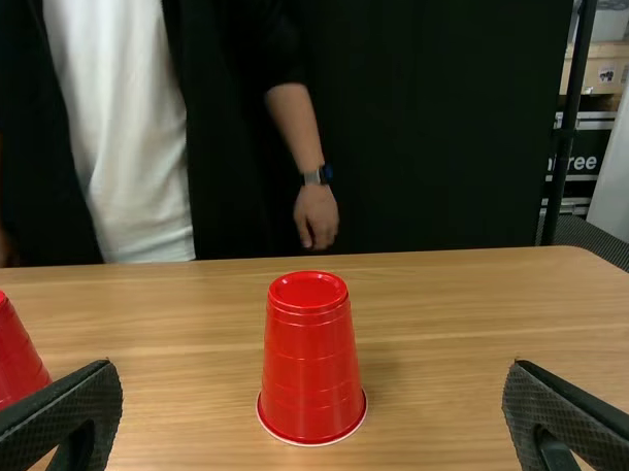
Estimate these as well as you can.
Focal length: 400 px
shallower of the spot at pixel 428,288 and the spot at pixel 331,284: The spot at pixel 331,284.
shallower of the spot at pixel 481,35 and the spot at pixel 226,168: The spot at pixel 226,168.
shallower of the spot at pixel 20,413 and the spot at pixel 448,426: The spot at pixel 20,413.
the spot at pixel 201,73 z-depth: 59.1 centimetres.
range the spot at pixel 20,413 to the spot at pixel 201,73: 60.3 centimetres.
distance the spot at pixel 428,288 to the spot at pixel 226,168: 36.4 centimetres.
